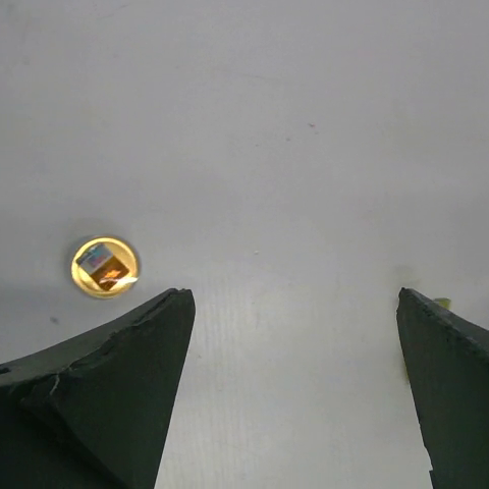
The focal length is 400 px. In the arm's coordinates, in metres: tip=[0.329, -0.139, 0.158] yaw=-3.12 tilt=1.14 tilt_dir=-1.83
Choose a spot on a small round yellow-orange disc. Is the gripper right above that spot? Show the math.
Small round yellow-orange disc: at (105, 262)
Spot straight below the gripper: (186, 307)
Offset right in the picture ≈ -0.054 m
Offset up in the picture ≈ 0.024 m
Picture right, in the arm's axes = (cos(yaw), sin(yaw)) = (cos(-3.12), sin(-3.12)) = (-1.000, -0.022)
Picture up, in the arm's axes = (-sin(yaw), cos(yaw)) = (0.022, -1.000)
Move = offset right · picture right + offset up · picture up = -0.054 · (-1.000, -0.022) + 0.024 · (0.022, -1.000) = (0.055, -0.023) m
Target = tip + move = (0.329, -0.139) + (0.055, -0.023) = (0.384, -0.162) m
Length of the move = √(0.055² + (-0.023)²) = 0.060 m
Lined up (within 0.02 m)? 0.060 ≥ 0.02, so no
